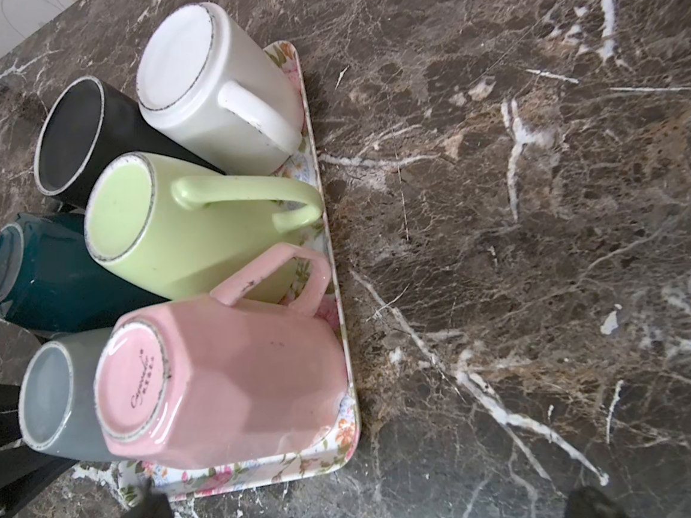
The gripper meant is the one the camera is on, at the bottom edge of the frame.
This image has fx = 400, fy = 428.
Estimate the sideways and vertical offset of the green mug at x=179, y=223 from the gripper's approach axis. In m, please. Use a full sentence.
To center the green mug at x=179, y=223 on the tool axis, the gripper moves 0.099m left and 0.021m up.
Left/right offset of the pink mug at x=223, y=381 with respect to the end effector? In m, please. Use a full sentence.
Taken left-right from the claw, the pink mug at x=223, y=381 is located 0.062m left.
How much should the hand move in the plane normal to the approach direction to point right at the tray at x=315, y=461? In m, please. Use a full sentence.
The sideways and vertical offset from the gripper's axis to the tray at x=315, y=461 is 0.034m left and 0.106m down.
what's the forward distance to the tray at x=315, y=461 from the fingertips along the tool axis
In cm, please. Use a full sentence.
To be level with the tray at x=315, y=461, the gripper must still advance 10.6cm.
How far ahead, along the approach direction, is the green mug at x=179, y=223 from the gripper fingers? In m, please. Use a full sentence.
Measured along the approach axis, the fingertips are short of the green mug at x=179, y=223 by 0.132m.
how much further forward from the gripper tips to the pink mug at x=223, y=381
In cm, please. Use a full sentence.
The fingertips would draw level with the pink mug at x=223, y=381 after a forward move of 6.8cm.
